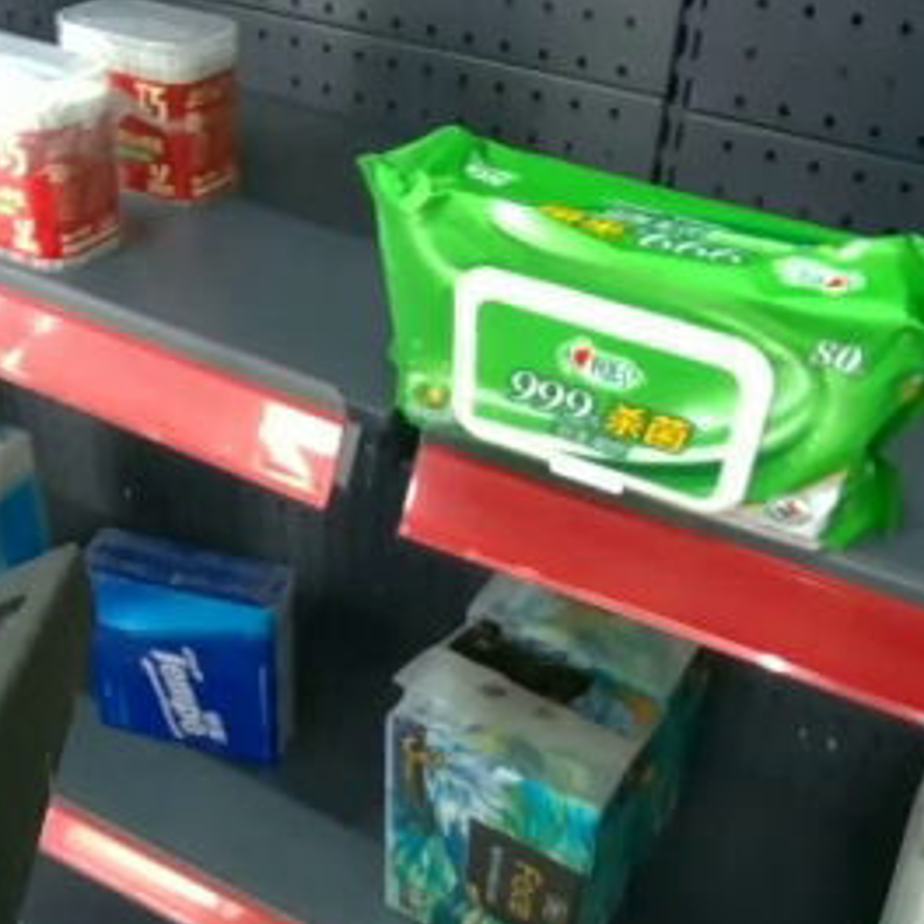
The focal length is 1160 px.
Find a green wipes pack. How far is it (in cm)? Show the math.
Location: (684, 330)
Edge pixels: (626, 490), (695, 194)
Size in the image = sqrt((695 - 626)**2 + (490 - 194)**2) = 304 px
True size ~ 10.6 cm
Distance = focal length * true size / size in the image = 1160 * 10.6 / 304 = 40.4 cm
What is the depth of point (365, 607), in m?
0.979
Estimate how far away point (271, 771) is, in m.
0.865
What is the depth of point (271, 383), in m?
0.479
